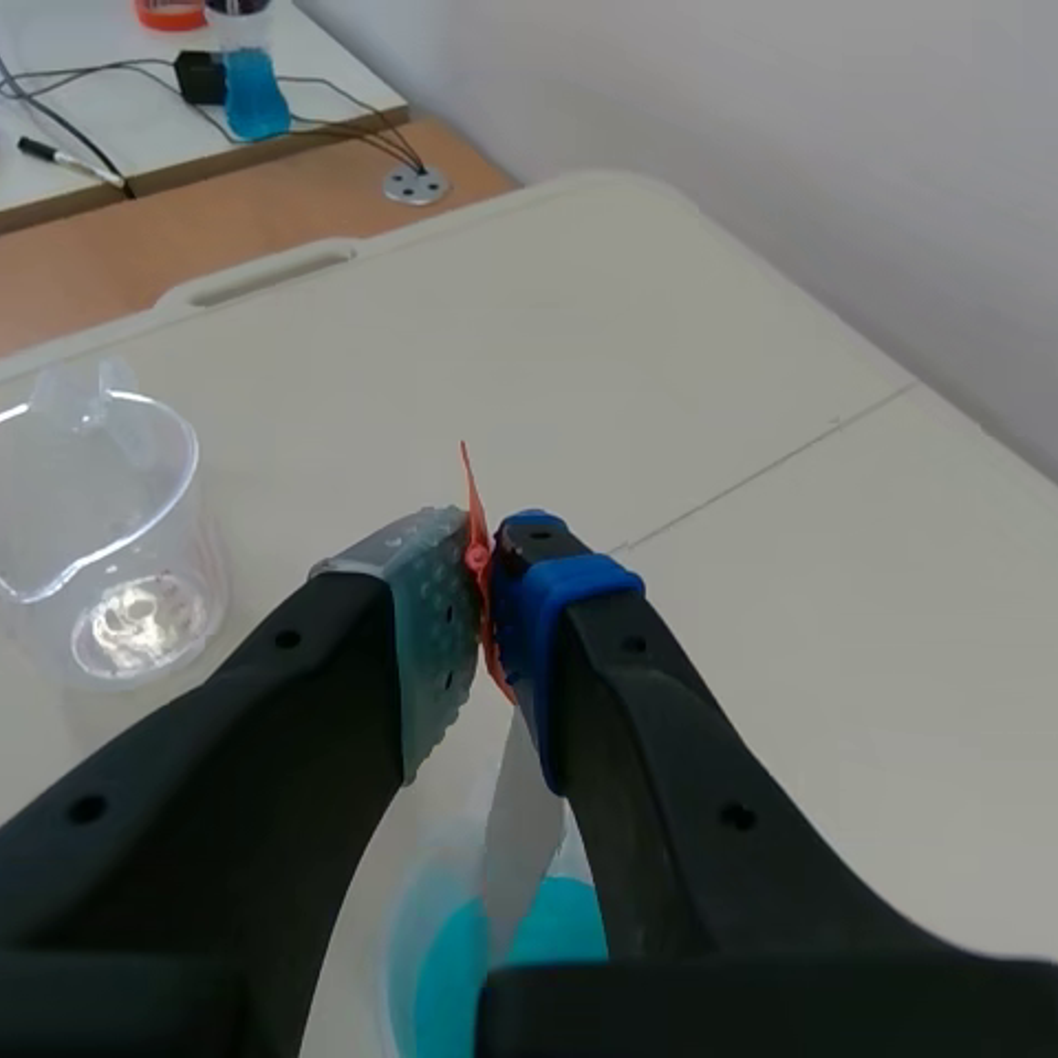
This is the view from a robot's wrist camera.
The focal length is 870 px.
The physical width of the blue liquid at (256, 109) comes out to 60 millimeters.
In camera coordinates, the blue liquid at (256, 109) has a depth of 945 millimeters.
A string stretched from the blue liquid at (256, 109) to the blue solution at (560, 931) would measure 954 millimeters.
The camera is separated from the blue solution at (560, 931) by 281 millimeters.
